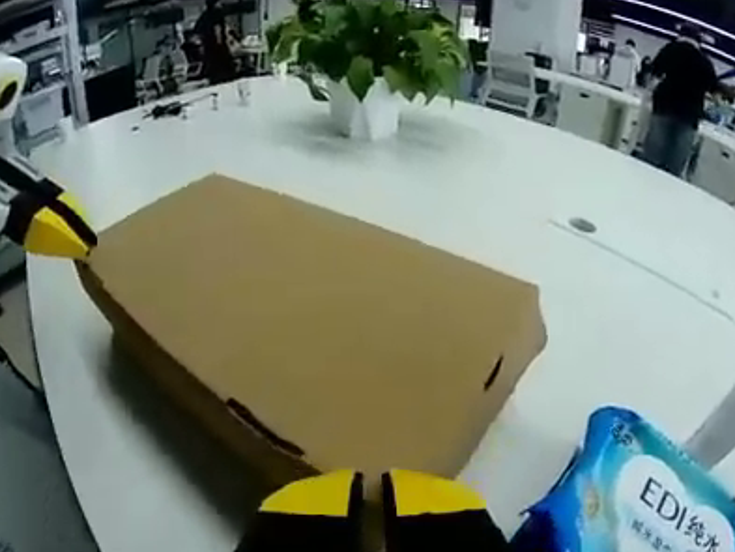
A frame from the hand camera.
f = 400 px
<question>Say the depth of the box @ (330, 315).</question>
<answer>I'd estimate 18.5 centimeters.</answer>
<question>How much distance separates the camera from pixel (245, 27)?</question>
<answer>Around 536.2 centimeters.</answer>
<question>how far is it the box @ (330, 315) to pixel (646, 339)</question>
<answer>roughly 30.6 centimeters</answer>
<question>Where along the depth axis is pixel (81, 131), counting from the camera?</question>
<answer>Maybe 112.7 centimeters.</answer>
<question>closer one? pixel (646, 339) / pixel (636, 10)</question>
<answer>Pixel (646, 339) sits closer.</answer>
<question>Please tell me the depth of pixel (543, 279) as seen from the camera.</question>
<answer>Pixel (543, 279) sits about 37.4 centimeters away.</answer>
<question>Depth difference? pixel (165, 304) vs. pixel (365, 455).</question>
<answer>It's 6.7 centimeters deeper.</answer>
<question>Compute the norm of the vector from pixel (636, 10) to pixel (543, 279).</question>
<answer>Roughly 682.0 centimeters in a straight line.</answer>
